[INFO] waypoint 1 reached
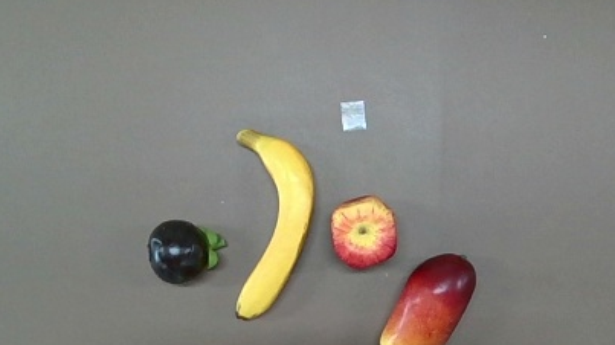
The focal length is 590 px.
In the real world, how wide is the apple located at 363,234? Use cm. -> 6.2 cm
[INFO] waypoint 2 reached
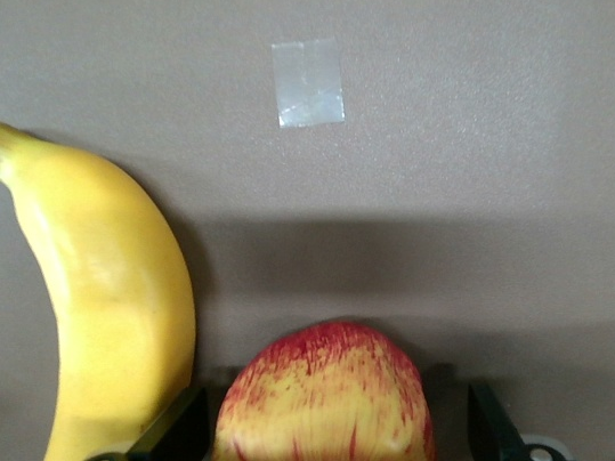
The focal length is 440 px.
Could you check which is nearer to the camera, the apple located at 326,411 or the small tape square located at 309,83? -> the apple
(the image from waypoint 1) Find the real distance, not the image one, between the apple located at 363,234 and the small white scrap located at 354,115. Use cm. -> 13.3 cm
